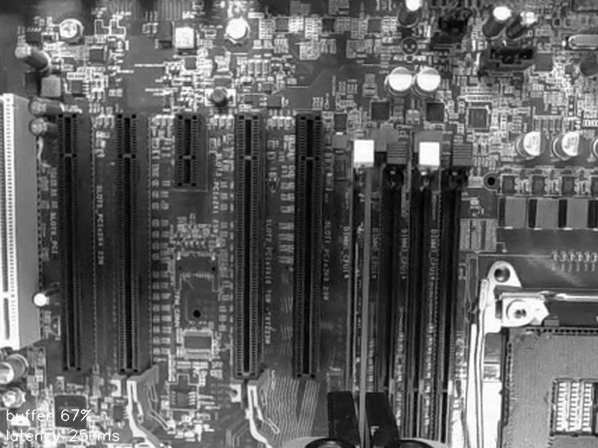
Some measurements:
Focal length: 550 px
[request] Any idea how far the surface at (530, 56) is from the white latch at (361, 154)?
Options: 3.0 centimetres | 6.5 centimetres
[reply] 6.5 centimetres
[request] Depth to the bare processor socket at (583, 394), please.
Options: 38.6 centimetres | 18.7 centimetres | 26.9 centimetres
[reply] 18.7 centimetres
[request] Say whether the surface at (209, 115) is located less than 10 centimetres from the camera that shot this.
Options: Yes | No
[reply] No
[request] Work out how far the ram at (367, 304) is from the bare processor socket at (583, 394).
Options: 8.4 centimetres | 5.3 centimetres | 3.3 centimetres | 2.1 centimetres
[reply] 8.4 centimetres
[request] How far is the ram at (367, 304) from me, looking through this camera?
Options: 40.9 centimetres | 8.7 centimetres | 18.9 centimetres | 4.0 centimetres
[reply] 18.9 centimetres
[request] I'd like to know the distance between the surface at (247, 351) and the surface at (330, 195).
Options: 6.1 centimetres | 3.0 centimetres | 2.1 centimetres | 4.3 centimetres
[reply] 6.1 centimetres
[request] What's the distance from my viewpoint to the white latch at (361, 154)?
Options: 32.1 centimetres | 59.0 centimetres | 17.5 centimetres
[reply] 17.5 centimetres
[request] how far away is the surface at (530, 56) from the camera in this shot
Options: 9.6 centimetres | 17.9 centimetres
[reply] 17.9 centimetres
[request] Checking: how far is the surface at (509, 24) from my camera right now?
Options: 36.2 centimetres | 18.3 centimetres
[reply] 18.3 centimetres
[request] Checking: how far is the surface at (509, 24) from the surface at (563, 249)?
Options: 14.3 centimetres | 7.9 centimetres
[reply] 7.9 centimetres
